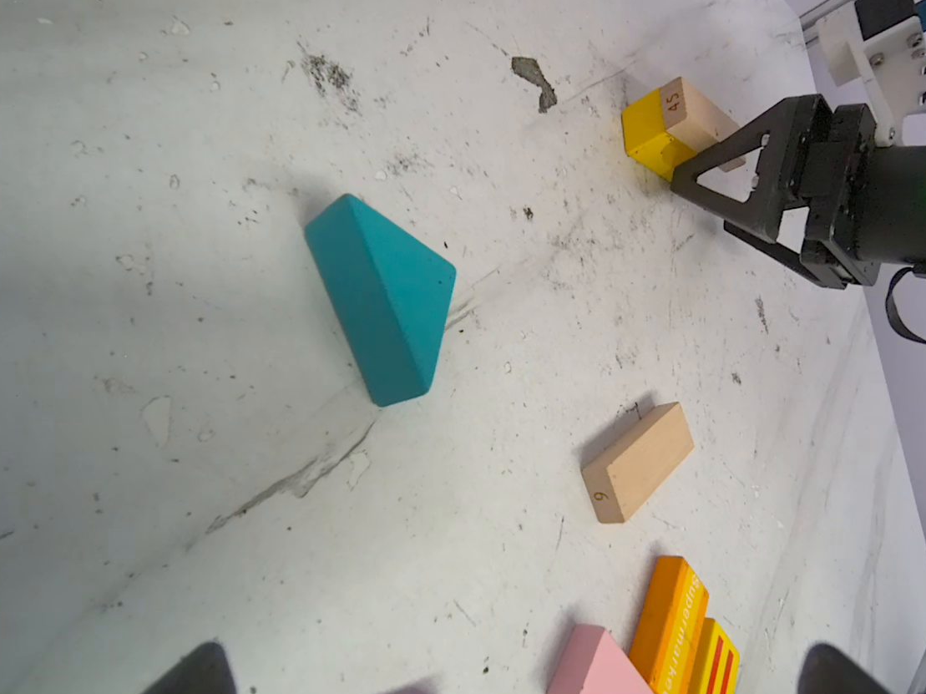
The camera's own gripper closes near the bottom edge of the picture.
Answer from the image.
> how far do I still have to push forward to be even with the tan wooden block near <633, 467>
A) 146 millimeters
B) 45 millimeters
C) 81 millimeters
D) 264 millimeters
A) 146 millimeters
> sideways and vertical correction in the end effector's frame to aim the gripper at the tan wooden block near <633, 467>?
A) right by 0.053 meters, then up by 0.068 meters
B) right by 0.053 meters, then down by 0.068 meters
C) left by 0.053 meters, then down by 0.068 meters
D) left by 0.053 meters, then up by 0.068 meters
B) right by 0.053 meters, then down by 0.068 meters
